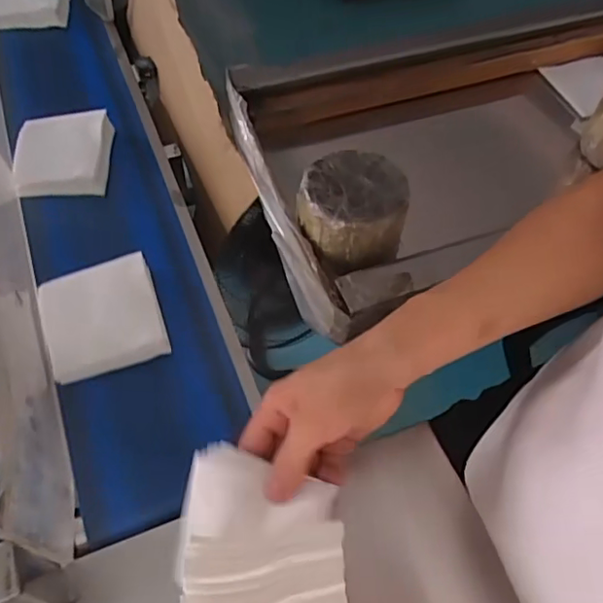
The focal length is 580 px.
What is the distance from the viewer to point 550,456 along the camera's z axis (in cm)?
32.2

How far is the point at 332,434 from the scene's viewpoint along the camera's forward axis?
380mm

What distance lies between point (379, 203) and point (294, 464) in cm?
20.9

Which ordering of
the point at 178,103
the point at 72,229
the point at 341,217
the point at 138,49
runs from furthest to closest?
the point at 138,49, the point at 178,103, the point at 72,229, the point at 341,217

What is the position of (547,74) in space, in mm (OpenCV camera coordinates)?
(293, -271, 692)

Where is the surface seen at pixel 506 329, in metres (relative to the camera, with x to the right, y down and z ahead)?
(0.146, 0.020, 0.413)

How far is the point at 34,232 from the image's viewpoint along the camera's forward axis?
60.6 centimetres

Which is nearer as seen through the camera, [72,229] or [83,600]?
[83,600]

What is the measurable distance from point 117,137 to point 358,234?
13.42 inches

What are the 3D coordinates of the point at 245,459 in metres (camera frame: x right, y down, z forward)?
(-0.040, 0.113, 0.414)

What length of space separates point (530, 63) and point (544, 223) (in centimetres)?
37.0

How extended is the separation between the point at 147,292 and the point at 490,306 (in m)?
0.30

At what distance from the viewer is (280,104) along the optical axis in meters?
0.60

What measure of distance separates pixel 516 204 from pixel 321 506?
567 millimetres

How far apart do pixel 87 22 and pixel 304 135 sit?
40.0 cm

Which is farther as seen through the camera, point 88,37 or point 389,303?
point 88,37

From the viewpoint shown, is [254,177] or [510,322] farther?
[254,177]

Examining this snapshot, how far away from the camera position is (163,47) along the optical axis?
68.9cm

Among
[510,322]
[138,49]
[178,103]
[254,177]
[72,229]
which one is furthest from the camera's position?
[138,49]

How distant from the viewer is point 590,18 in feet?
2.22

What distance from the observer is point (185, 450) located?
47.3cm

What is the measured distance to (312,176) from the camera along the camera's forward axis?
0.47 m

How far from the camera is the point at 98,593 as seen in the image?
41.2 centimetres
